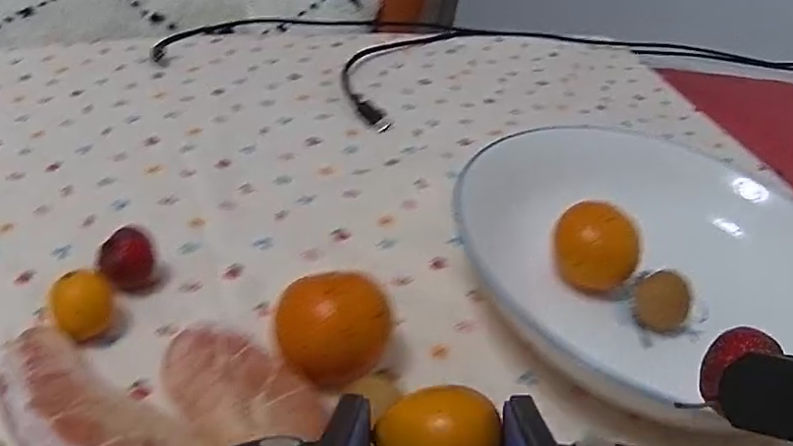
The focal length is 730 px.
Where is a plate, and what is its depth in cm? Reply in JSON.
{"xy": [764, 211], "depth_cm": 36.3}
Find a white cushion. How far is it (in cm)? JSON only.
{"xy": [161, 0], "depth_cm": 72.1}
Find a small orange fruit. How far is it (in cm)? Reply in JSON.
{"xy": [83, 304], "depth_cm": 23.6}
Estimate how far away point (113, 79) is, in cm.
41.6
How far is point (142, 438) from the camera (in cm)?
20.0
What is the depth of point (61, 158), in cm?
33.4
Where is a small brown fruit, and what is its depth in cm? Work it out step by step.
Position in the image: (663, 300)
Endpoints: (661, 270), (661, 334)
Size in pixels = 334 - 270 = 64 px
Actual size ~ 2.7 cm
Distance from the camera = focal length * actual size / size in pixels = 730 * 2.7 / 64 = 30.8 cm
